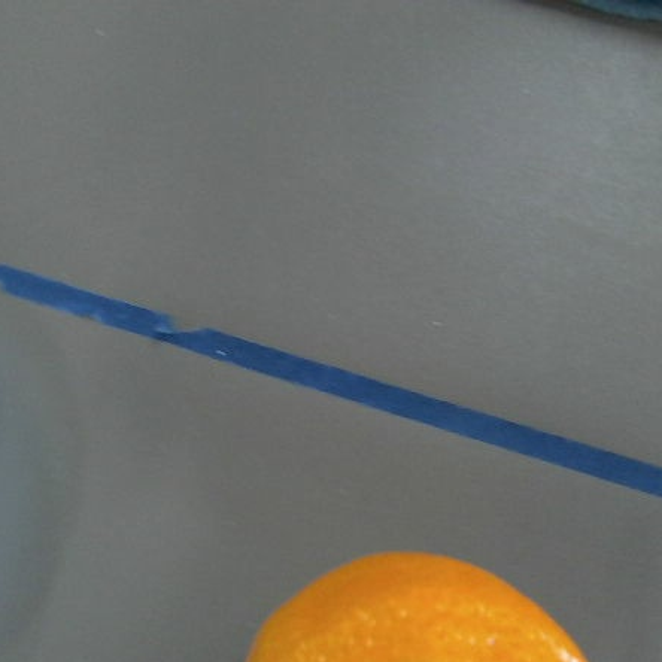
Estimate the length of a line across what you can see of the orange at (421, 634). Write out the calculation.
Actual size ≈ 7.0 cm
Edges: (258, 634), (567, 634)
Size in the image = 567 - 258 = 309 px
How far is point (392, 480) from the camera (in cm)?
24.0
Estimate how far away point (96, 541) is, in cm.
23.8
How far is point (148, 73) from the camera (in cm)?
26.4
